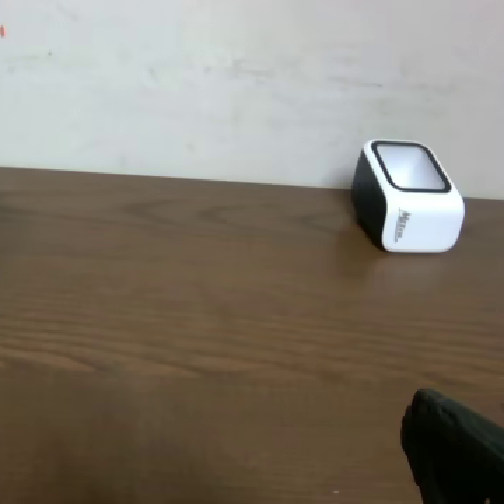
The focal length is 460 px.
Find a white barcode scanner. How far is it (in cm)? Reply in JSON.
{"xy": [408, 198], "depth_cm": 45.8}
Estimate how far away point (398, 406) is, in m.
0.31
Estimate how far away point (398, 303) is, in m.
0.41
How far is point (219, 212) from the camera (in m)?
0.54
